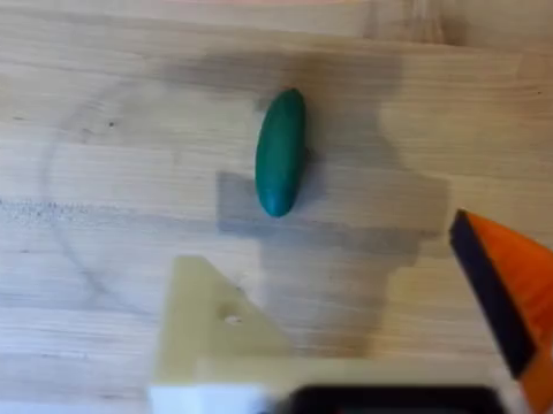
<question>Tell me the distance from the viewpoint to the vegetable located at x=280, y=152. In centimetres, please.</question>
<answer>That's 28.6 cm.</answer>
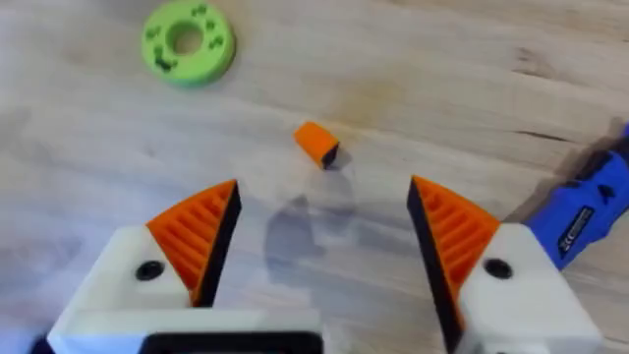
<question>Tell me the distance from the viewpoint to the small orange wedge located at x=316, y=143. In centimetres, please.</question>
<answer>That's 27.6 cm.</answer>
